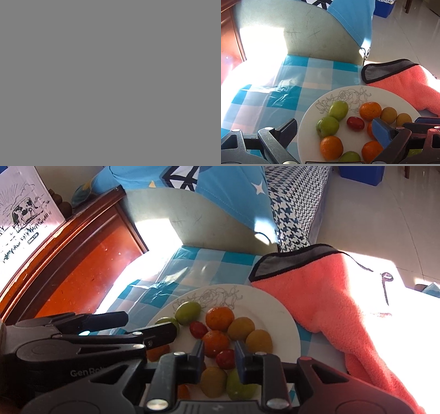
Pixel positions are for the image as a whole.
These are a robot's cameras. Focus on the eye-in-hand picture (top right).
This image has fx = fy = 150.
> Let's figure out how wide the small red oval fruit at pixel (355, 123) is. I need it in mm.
I'd estimate 28 mm.
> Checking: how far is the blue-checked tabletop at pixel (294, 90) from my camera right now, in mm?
I'd say 281 mm.
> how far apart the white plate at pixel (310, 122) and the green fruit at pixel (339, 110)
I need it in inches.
~1.8 in
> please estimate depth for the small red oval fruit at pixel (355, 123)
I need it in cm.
Close to 21.8 cm.
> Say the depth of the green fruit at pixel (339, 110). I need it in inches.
Around 8.8 in.
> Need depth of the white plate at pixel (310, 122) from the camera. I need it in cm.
21.9 cm, roughly.
